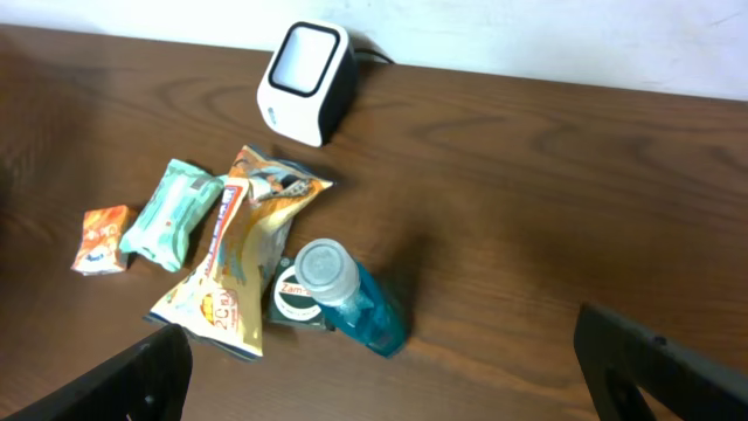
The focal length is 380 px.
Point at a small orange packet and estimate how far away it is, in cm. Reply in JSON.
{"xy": [99, 259], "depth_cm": 41.0}
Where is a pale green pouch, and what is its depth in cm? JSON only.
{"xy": [157, 237], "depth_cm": 40.2}
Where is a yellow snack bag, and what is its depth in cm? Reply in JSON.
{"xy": [212, 303], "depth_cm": 31.4}
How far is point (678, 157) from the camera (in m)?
0.382
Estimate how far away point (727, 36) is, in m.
0.348
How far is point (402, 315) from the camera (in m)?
0.357
